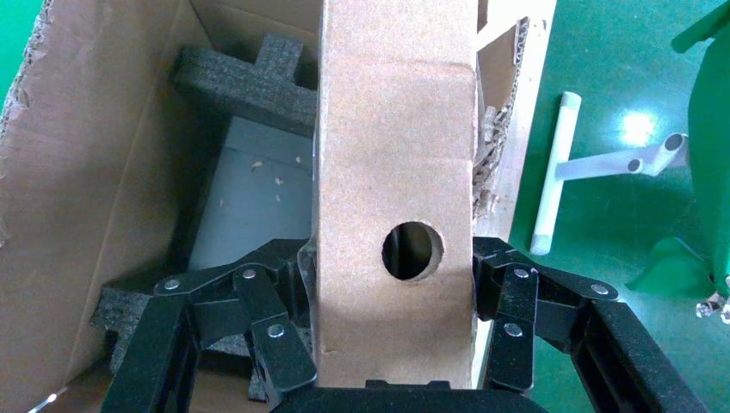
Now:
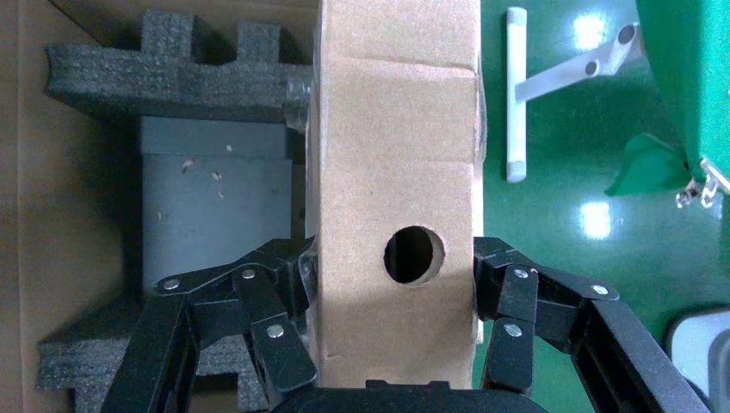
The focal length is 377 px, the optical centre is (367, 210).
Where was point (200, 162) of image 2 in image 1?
[268, 165]
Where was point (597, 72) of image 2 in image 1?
[639, 170]
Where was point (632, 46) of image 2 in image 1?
[677, 153]
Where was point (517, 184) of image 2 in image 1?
[539, 257]
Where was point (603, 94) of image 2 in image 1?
[641, 192]
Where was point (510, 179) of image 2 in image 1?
[533, 250]
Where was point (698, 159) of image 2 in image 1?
[724, 274]
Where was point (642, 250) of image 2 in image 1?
hidden
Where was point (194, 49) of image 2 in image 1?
[295, 72]
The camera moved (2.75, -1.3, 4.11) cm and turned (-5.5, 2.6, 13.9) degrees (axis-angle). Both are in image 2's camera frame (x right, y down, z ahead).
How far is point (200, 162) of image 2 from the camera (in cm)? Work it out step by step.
Match in image 1: (268, 165)
Lens distortion: small
Without the rotation = (268, 165) rotated by (5.5, -2.6, -13.9) degrees = (236, 155)
Disparity in x = 236 - 200 = 36 px
Pixels from centre = 236 - 367 = -131 px
Depth = (focal length · move right - pixels from centre · move ahead) / disparity = (377 · 2.75 - (-131) · 4.11) / 36 = (1036.75 - (-538.41)) / 36 = 1575.16 / 36 = 43.8 cm
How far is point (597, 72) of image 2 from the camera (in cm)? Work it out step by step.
Match in image 1: (639, 170)
Lens distortion: small
Without the rotation = (639, 170) rotated by (5.5, -2.6, -13.9) degrees = (598, 73)
Disparity in x = 598 - 597 = 1 px, too small to triangulate
Depth by eye ≈ 75.4 cm
